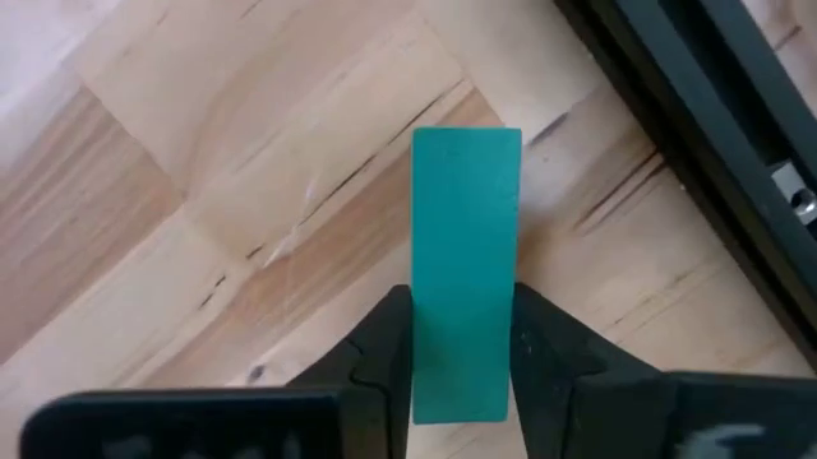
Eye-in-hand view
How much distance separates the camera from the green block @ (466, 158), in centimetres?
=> 9.2 cm.
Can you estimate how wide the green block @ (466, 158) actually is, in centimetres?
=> 2.3 cm.
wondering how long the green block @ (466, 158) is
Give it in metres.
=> 0.069 m.
